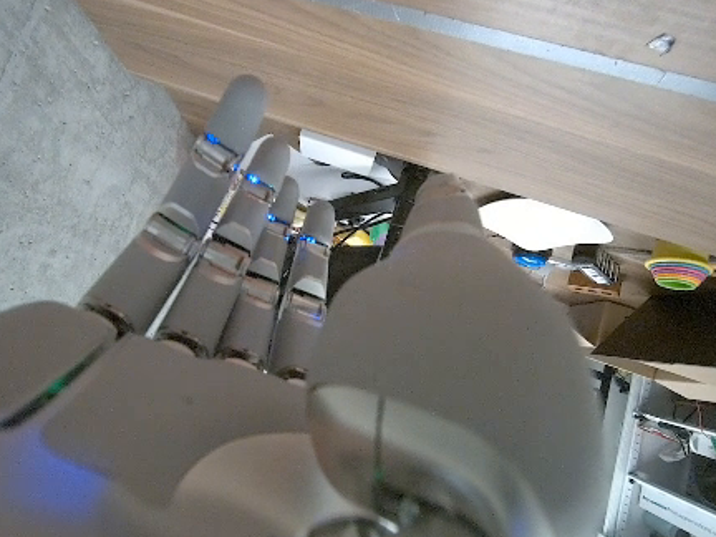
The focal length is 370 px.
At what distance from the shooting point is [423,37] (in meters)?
0.382

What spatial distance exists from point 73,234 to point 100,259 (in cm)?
9.7

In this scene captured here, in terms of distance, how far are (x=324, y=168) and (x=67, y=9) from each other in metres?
0.508

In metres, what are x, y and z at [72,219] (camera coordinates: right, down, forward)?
(-0.482, -0.076, 0.556)

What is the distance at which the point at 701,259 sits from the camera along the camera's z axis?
2.221 feet

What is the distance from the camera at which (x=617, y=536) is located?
2062 millimetres

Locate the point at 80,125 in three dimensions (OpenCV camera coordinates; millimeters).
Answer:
(-436, -208, 522)

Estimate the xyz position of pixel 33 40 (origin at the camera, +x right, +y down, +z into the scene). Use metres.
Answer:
(-0.409, -0.267, 0.414)

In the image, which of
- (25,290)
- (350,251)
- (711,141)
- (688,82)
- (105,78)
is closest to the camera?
(688,82)

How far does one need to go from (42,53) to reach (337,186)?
23.76 inches

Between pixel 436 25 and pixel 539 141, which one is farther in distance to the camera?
pixel 539 141

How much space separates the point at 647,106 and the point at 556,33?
126 millimetres

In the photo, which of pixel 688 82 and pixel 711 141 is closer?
pixel 688 82

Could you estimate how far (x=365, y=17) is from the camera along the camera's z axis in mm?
376

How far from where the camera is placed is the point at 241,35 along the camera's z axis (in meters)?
0.438

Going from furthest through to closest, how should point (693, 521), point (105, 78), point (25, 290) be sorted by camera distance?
1. point (693, 521)
2. point (105, 78)
3. point (25, 290)

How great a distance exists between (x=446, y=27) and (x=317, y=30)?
0.450 ft

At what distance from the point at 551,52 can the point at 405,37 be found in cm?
13.3

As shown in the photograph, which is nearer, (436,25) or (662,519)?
(436,25)

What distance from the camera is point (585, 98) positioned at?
16.10 inches

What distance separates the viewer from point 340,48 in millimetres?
422

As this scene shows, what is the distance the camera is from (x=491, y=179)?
599mm

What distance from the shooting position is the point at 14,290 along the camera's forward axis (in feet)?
1.560
